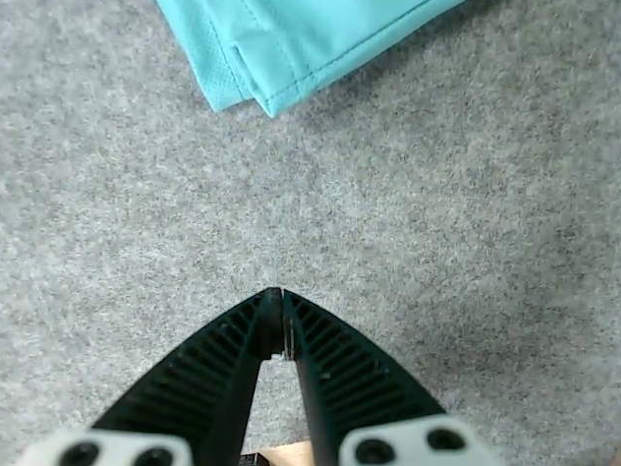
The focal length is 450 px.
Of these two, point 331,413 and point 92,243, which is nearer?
point 331,413

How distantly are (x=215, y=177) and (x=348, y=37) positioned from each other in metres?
0.073

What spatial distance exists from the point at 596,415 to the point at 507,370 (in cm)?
5.3

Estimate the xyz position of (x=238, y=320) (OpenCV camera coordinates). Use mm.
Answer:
(-19, 23, 117)

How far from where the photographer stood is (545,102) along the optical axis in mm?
169

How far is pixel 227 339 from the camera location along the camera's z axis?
0.105m

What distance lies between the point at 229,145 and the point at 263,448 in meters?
0.146

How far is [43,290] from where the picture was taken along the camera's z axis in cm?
19.3

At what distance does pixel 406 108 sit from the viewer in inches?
6.66

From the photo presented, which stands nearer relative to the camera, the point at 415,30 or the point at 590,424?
the point at 415,30

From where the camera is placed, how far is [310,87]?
0.144 metres

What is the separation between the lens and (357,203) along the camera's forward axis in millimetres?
181

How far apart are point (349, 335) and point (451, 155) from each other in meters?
0.100

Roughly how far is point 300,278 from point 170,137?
7.8cm

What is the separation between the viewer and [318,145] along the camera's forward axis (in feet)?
0.568

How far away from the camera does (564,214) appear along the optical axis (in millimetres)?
184

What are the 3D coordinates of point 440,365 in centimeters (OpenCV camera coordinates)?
(6.0, 6.1, 20.8)

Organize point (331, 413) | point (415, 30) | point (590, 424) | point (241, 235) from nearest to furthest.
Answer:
point (331, 413) < point (415, 30) < point (241, 235) < point (590, 424)

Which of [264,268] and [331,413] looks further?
[264,268]

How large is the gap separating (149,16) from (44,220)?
92 mm

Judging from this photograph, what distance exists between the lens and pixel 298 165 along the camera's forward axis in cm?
17.6

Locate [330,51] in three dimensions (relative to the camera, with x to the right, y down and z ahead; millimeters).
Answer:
(6, -57, 141)

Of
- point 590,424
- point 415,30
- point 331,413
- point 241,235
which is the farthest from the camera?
point 590,424
